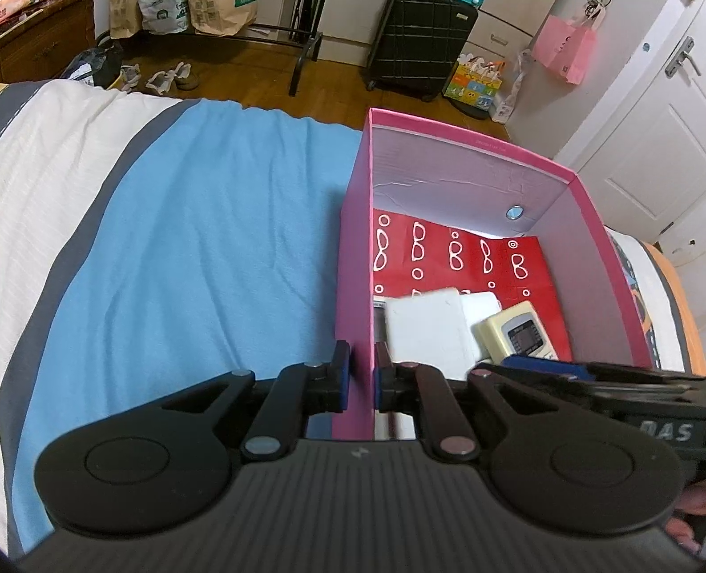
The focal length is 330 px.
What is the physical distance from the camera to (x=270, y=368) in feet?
0.70

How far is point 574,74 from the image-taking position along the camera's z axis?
2.893 ft

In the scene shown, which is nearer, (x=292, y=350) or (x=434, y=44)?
(x=292, y=350)

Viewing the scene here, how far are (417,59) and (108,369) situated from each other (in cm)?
146.8

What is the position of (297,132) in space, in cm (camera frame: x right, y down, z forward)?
(-6.3, -17.3, 34.3)

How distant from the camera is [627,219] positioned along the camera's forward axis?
1248 millimetres

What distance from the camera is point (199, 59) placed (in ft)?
3.60

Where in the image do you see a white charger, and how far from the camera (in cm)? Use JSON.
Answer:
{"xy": [481, 304], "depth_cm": 23.8}

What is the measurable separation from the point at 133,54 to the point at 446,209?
163.5 cm

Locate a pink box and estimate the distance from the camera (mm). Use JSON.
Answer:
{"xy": [465, 144], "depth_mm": 238}

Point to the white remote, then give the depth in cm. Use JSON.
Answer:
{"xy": [425, 335], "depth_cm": 20.5}

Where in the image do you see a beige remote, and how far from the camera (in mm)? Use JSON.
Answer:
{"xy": [518, 335], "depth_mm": 211}

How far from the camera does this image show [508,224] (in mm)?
310

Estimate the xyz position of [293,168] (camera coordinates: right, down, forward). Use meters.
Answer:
(-0.059, -0.115, 0.310)

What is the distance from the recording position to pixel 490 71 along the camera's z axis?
1.29m

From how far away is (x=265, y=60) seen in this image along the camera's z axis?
1.20 metres

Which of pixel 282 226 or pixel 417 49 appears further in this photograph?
pixel 417 49

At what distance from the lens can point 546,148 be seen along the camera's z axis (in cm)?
116.1

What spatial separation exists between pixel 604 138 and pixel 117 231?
1.50 metres

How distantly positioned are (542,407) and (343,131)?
14.51 inches
